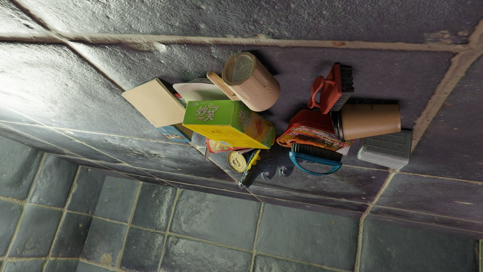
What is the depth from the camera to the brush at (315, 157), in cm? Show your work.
Edges: (288, 152), (341, 165)
Physical size across the line of sight ≈ 14.0 cm
Apparent size = √((341 - 288)² + (165 - 152)²) = 55 px
Focal length ≈ 350 px
Depth = focal length × physical size / apparent size = 350 × 14.0 / 55 = 89.1 cm
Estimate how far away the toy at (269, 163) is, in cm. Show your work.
Edges: (239, 182), (294, 166)
Physical size across the line of sight ≈ 18.2 cm
Apparent size = √((294 - 239)² + (182 - 166)²) = 57 px
Depth = focal length × physical size / apparent size = 350 × 18.2 / 57 = 111.8 cm
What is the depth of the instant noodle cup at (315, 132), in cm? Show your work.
Edges: (278, 137), (353, 142)
Physical size across the line of sight ≈ 19.9 cm
Apparent size = √((353 - 278)² + (142 - 137)²) = 75 px
Depth = focal length × physical size / apparent size = 350 × 19.9 / 75 = 92.9 cm
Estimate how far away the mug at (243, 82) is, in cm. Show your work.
Edges: (226, 61), (273, 105)
Physical size across the line of sight ≈ 13.1 cm
Apparent size = √((273 - 226)² + (105 - 61)²) = 64 px
Depth = focal length × physical size / apparent size = 350 × 13.1 / 64 = 71.6 cm
